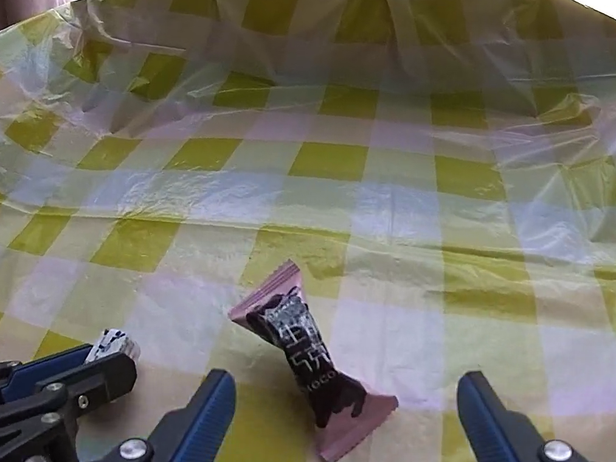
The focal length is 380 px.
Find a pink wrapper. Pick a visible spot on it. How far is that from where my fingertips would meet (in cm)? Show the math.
Where the fingertips would meet: pixel (350, 382), depth ≈ 12.9 cm
Pink wrapper: pixel (275, 312), depth ≈ 14.9 cm
Forward = object depth − fingertip depth = 14.9 − 12.9 = 2.0 cm
Right of the fingertips ≈ -3.0 cm
Down from the fingertips ≈ -2.3 cm
Distance = √(forward² + right² + down²) = √(2.0² + (-3.0)² + (-2.3)²) = 4.3 cm
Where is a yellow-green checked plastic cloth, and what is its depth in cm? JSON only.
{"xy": [495, 180], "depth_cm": 27.6}
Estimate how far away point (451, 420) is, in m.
0.15
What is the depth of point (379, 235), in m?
0.23
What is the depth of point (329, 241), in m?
0.22
